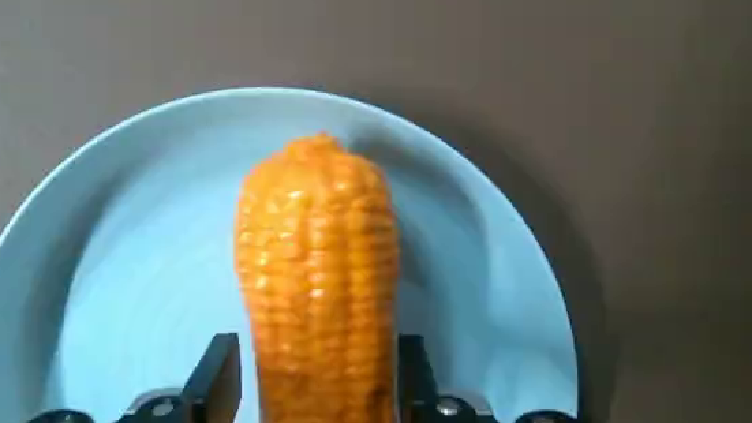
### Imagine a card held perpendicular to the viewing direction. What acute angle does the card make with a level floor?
8°.

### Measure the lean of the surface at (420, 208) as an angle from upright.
75°.

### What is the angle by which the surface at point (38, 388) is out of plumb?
74°.

